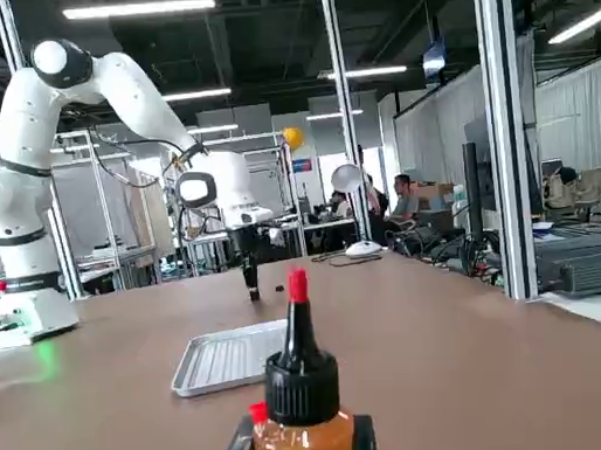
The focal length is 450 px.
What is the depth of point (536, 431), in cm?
37.6
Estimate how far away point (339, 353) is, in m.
0.65
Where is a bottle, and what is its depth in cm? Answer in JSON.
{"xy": [303, 442], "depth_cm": 12.4}
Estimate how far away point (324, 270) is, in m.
1.43
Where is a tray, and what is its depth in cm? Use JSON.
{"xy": [222, 360], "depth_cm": 68.1}
